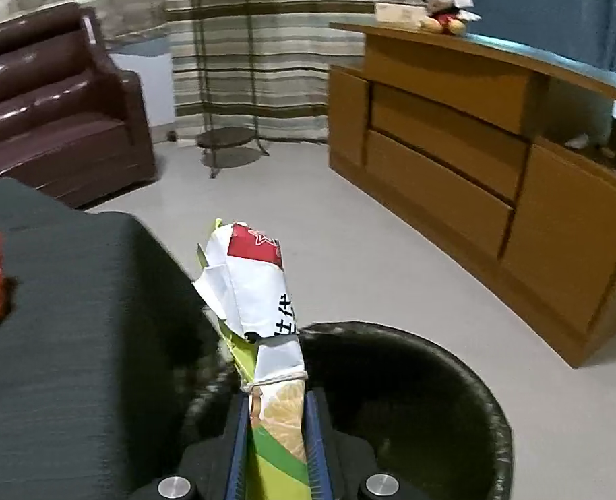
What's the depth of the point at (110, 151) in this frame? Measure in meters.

1.616 meters

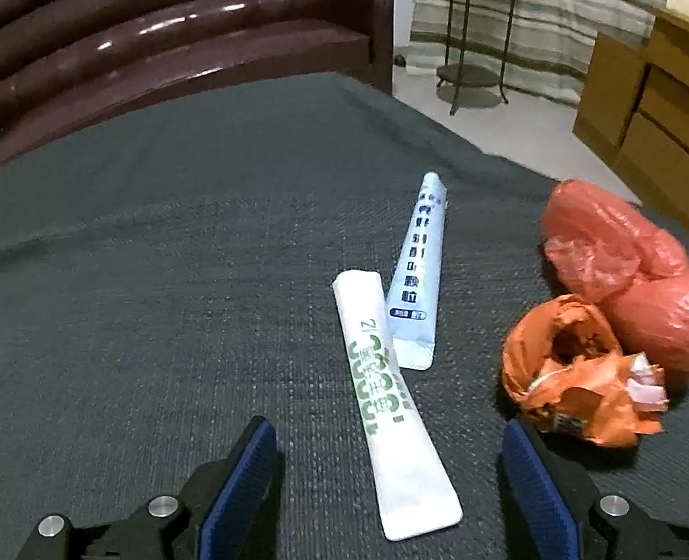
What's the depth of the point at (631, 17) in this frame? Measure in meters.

1.207 meters

